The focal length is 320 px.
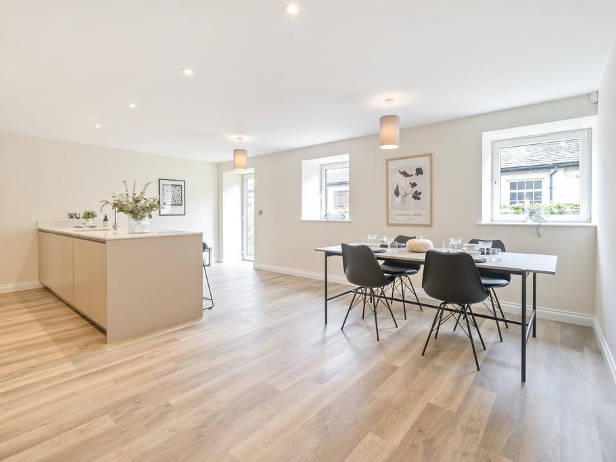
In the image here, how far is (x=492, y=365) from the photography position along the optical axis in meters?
2.42

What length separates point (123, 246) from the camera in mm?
2999

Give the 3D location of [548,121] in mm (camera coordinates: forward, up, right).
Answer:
(3367, 1164, 2560)

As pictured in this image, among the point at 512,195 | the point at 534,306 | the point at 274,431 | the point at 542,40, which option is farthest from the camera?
the point at 512,195

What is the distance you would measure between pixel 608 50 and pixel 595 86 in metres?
0.82

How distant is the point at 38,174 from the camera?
5120 mm

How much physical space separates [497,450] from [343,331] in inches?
67.8

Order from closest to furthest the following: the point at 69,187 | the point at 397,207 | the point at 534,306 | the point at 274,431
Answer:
the point at 274,431
the point at 534,306
the point at 397,207
the point at 69,187

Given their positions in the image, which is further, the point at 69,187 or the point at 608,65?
the point at 69,187

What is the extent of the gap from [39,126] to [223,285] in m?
3.31

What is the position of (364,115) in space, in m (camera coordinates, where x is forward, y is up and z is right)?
(3.88, 1.39, 0.69)

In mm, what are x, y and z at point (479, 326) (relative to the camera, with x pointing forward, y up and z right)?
(3292, -984, 1768)

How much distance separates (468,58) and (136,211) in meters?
3.38

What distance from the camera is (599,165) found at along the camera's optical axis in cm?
298

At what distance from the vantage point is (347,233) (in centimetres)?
520

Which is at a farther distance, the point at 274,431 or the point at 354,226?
the point at 354,226

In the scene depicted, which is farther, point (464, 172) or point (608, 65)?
point (464, 172)

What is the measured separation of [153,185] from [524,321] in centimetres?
642

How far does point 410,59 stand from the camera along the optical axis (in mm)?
2507

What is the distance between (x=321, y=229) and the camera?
18.3ft

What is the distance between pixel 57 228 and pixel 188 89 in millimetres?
3396

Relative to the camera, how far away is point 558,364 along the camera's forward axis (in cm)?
239

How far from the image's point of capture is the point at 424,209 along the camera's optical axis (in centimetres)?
432
